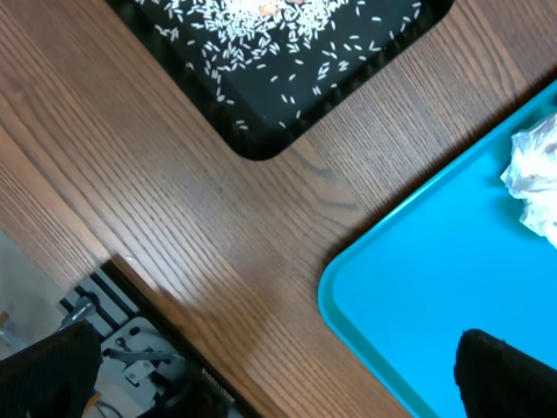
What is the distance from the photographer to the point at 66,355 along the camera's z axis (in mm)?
81

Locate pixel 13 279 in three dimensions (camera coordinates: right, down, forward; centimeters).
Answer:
(-87.4, 23.2, 123.1)

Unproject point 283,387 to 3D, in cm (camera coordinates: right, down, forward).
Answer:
(0.5, 17.5, 36.8)

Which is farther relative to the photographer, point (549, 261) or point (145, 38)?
point (549, 261)

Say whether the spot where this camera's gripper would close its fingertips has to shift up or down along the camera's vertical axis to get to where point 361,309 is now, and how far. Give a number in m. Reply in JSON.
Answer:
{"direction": "down", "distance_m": 0.057}

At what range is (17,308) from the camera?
4.135 feet

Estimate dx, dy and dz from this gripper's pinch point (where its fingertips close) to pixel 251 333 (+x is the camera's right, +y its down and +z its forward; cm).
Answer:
(-2.5, 8.4, 25.9)

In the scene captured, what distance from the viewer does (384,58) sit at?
28.6 cm

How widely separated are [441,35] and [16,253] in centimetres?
135.8

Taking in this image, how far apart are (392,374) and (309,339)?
0.09 meters

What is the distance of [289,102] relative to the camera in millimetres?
298

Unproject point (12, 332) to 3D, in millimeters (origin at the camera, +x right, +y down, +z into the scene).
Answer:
(-920, 427, 1288)

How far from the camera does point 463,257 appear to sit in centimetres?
32.6

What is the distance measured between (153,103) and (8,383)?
272 millimetres

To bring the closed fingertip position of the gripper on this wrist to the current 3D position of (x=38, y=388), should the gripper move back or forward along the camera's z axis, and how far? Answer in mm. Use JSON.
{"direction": "back", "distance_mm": 23}

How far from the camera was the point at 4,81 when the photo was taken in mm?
303

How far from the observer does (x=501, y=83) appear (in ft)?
0.96

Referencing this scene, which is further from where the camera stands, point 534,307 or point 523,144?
point 534,307

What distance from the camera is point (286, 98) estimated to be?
0.974 feet

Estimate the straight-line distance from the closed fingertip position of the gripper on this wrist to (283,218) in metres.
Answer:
0.23

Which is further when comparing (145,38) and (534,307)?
(534,307)

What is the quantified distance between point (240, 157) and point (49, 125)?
161 mm

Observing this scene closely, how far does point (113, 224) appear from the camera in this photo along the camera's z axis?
1.086 feet

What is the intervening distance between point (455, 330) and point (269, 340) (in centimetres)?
17.1

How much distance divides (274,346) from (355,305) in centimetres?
8.7
